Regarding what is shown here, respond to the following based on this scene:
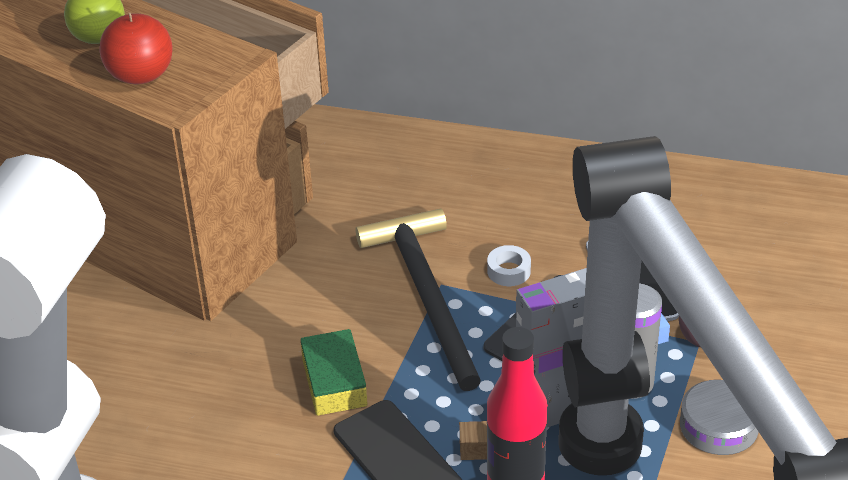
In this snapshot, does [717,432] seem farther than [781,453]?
Yes

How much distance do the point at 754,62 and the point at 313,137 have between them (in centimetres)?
58.6

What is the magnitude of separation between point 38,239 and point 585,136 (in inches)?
40.25

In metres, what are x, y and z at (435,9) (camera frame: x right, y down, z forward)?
(0.015, -0.302, 2.080)

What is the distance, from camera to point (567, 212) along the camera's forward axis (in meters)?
2.007

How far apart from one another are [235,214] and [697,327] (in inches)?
24.79

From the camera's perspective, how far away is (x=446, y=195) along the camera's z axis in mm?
2038

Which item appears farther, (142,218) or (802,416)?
(142,218)

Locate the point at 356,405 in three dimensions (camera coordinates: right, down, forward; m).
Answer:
(-0.075, 0.184, 1.764)

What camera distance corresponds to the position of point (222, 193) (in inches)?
70.88

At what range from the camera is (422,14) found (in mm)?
2090

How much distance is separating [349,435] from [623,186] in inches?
18.71

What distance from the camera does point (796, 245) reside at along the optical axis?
1949mm

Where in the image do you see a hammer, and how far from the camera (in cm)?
(425, 283), 188.0 cm

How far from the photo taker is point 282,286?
1920mm

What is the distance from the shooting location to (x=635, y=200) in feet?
4.700

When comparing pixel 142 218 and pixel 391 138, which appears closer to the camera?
pixel 142 218

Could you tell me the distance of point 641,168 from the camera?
4.690 feet
